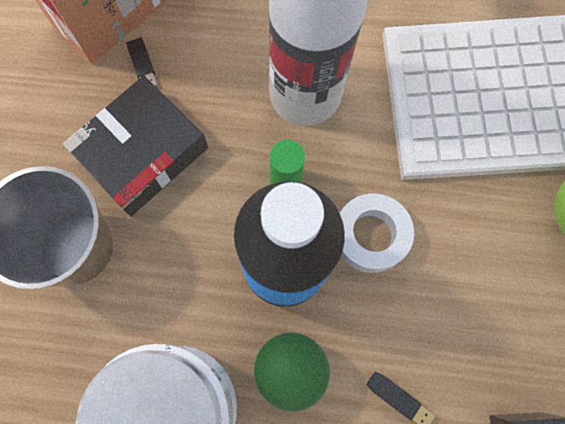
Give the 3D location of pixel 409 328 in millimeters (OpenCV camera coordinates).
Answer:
(94, 86, 412)

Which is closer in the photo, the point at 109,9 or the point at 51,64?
the point at 109,9

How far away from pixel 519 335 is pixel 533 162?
13.1 centimetres

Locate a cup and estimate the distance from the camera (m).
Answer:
[42, 230], 0.413 m

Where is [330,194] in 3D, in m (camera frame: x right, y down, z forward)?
(0.037, -0.014, 0.436)

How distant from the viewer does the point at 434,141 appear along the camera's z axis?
431 millimetres

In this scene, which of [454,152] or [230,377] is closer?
[230,377]

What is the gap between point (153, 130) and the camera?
415 millimetres

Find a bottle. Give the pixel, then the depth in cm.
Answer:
(288, 250), 27.9 cm

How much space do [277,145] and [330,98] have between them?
6.0cm

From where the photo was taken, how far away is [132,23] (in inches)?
18.20

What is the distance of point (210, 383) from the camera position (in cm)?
31.1

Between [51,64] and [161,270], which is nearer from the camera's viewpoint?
[161,270]

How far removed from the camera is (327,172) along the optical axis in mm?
441

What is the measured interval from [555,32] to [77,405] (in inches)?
18.62

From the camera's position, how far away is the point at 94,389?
300mm

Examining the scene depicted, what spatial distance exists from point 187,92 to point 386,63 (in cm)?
16.8

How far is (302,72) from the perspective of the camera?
0.367 m

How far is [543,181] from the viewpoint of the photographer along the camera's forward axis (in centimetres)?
44.2

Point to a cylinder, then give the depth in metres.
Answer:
(287,161), 0.384 metres
